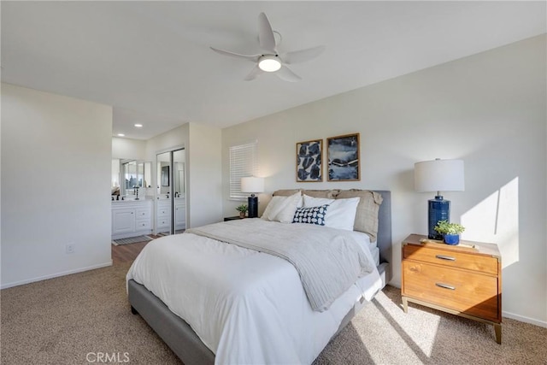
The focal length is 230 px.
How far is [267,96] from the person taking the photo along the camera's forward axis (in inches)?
129

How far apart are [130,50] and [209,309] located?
2.35m

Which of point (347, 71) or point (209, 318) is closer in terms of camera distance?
point (209, 318)

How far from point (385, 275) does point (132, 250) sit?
4.40 meters

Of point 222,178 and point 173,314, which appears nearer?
point 173,314

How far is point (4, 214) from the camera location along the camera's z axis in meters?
2.80

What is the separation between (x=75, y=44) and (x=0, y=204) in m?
2.27

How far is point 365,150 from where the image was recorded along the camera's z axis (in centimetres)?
296

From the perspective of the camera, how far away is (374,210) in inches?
102

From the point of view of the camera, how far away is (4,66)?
2.41 m

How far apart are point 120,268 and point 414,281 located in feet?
12.5

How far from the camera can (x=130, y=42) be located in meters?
2.03

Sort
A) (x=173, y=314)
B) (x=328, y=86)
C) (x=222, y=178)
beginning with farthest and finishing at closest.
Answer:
(x=222, y=178), (x=328, y=86), (x=173, y=314)

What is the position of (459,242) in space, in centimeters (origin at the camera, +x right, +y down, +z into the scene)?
(172, 55, 211)

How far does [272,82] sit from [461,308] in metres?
2.93

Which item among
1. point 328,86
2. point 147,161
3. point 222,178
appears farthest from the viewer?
point 147,161

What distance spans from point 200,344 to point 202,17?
7.25ft

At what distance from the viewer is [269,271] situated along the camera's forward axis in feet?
4.41

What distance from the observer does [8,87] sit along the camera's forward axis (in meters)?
2.83

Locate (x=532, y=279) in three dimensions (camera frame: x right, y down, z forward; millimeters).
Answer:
(2233, 834, 1976)

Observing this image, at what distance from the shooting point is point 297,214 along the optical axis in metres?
2.78

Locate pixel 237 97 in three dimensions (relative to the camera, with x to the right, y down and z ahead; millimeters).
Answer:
(-527, -1228, 3320)

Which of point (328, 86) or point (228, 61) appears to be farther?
point (328, 86)
